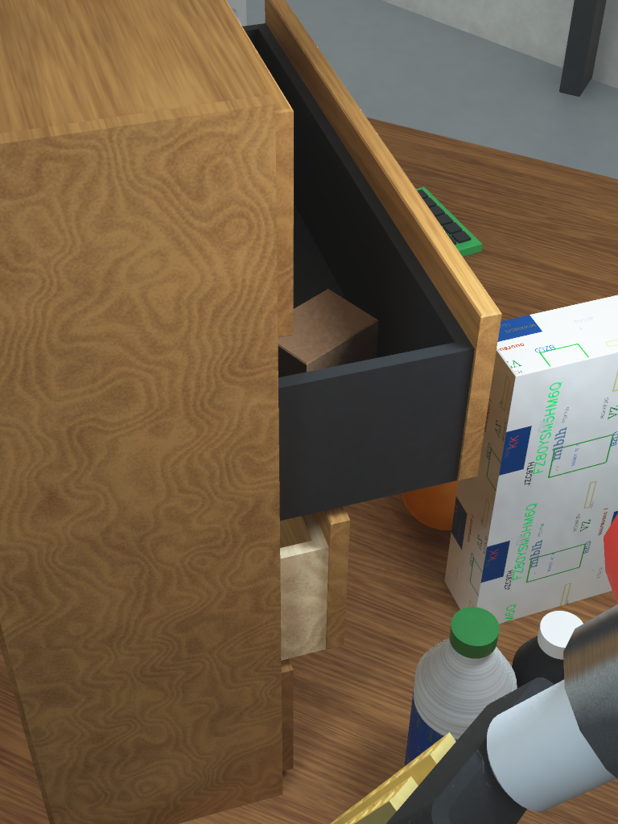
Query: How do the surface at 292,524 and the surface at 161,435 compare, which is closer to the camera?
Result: The surface at 161,435
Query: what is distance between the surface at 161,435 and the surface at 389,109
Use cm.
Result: 296.4 cm
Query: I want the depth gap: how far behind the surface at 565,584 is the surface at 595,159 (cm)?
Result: 224.7 cm
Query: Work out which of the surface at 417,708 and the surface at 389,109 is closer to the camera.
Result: The surface at 417,708
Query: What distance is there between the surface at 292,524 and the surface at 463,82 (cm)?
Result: 298.8 cm
